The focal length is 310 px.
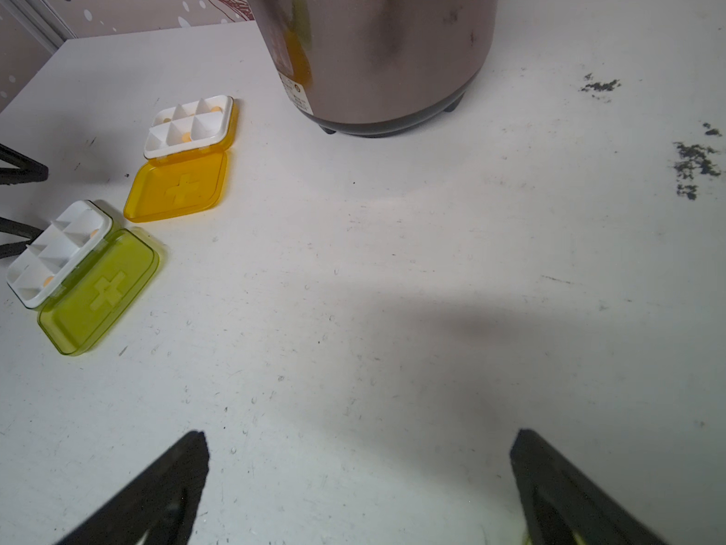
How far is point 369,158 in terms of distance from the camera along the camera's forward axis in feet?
0.905

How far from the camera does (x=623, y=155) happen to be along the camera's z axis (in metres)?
0.229

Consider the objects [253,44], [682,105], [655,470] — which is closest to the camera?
[655,470]

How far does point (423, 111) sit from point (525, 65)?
12.8 cm

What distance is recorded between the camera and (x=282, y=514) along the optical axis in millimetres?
178

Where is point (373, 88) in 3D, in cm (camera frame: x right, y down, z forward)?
(0.7, -11.9, 21.5)

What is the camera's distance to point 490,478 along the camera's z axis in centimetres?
16.6

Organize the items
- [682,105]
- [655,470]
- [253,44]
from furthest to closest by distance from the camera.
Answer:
[253,44], [682,105], [655,470]

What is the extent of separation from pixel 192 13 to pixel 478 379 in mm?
613

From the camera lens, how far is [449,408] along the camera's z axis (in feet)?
0.603

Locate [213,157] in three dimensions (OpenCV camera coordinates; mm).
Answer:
(-152, -108, 311)

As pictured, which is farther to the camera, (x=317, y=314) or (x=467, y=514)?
(x=317, y=314)

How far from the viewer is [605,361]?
0.179 m

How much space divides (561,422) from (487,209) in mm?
135

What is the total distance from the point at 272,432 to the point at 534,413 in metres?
0.156

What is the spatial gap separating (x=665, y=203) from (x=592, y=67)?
13.7cm

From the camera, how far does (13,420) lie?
236mm

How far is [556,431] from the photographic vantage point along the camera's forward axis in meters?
0.169

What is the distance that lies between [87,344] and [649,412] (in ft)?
1.248

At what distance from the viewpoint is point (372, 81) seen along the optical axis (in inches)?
8.29

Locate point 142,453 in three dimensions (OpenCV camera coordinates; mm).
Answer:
(-148, 113, 207)

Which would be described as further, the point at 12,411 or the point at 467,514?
the point at 12,411

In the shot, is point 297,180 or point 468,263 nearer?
point 468,263
